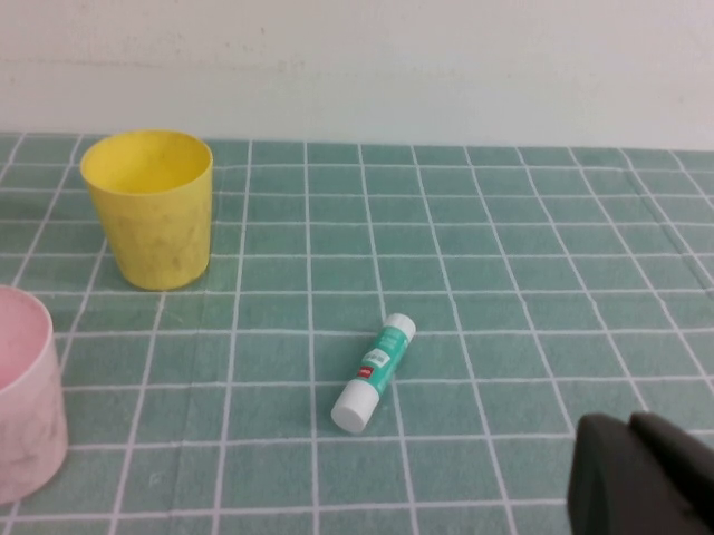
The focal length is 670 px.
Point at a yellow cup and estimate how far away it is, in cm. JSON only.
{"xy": [150, 207], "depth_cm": 41.5}
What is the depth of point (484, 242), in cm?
53.6
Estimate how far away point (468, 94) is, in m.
0.628
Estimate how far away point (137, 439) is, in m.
0.364
